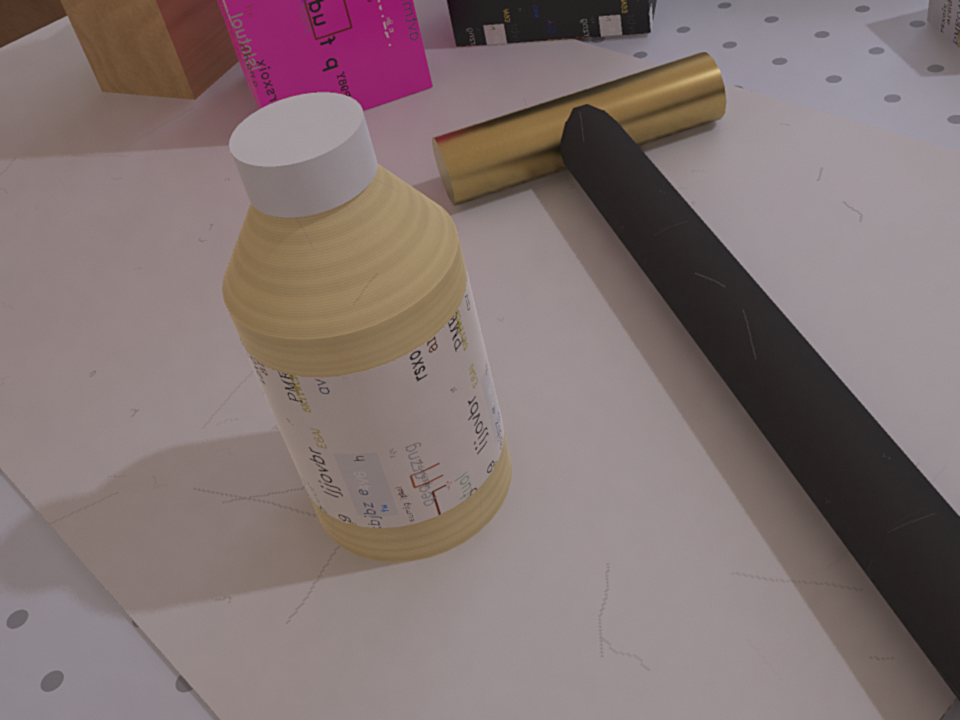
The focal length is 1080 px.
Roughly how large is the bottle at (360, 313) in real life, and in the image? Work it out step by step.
Real span ≈ 12.4 cm
Edge pixels: (272, 104), (459, 544)
Span in pixels = sqrt((459 - 272)^2 + (544 - 104)^2) = 478 px
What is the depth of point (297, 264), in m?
0.235
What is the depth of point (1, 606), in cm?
30.7
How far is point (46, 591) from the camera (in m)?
0.308
